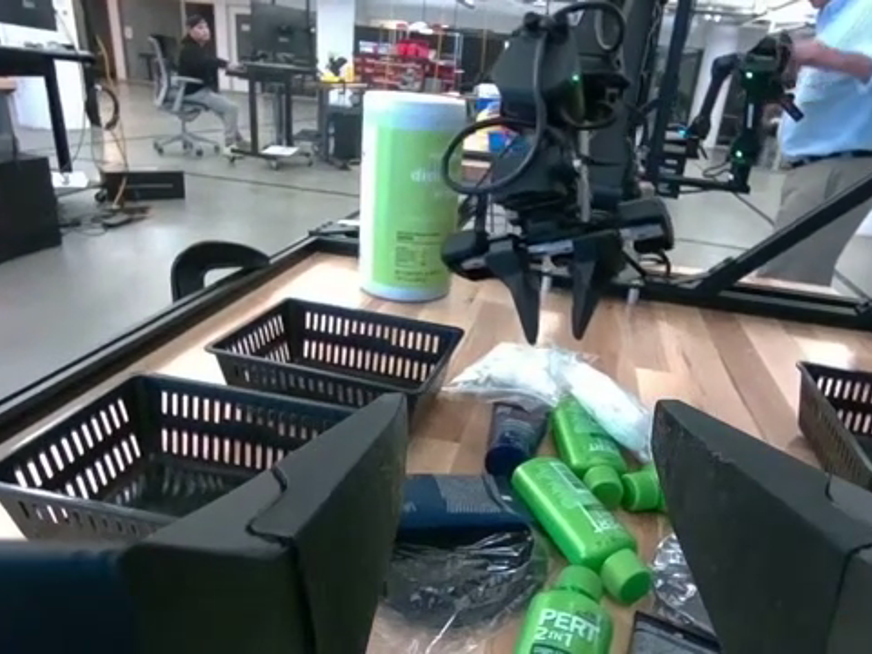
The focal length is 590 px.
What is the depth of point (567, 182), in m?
0.450
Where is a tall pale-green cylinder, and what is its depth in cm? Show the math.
Location: (413, 120)
Opposite edges: (405, 301), (415, 94)
Size in pixels = sqrt((415 - 405)^2 + (301 - 94)^2) = 207 px
Actual size ≈ 21.7 cm
Depth = focal length * actual size / size in pixels = 590 * 21.7 / 207 = 61.9 cm
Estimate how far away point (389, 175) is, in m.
0.611
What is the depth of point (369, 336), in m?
0.486
